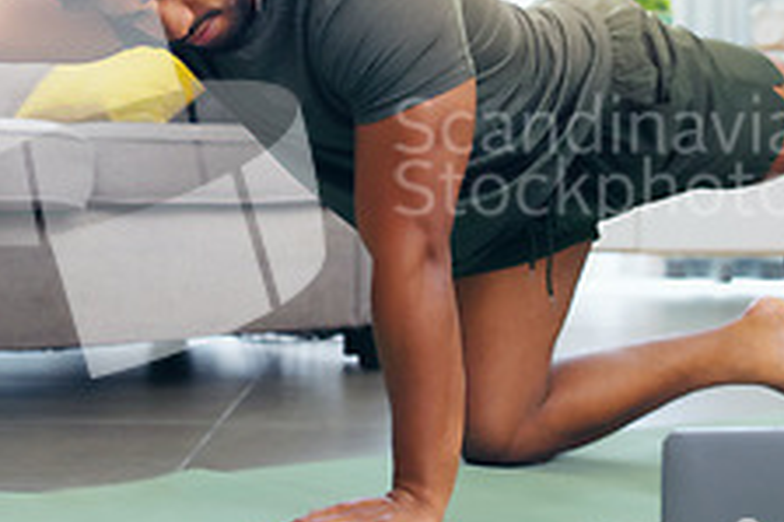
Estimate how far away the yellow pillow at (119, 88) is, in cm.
275.6
